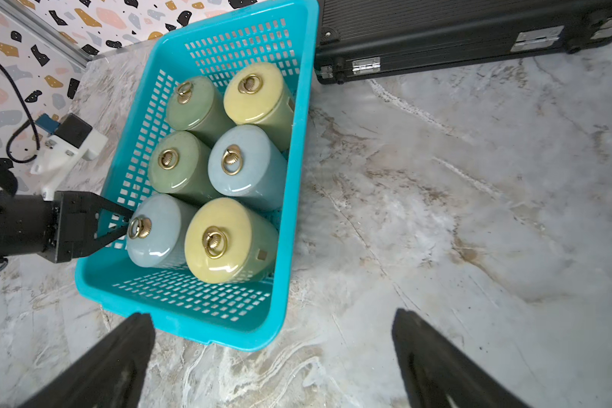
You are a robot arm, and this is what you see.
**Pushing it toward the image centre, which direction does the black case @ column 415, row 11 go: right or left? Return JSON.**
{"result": "left"}

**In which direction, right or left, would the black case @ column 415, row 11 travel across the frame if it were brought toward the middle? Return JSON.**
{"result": "left"}

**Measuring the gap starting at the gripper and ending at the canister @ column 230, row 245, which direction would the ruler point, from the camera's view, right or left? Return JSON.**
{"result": "left"}

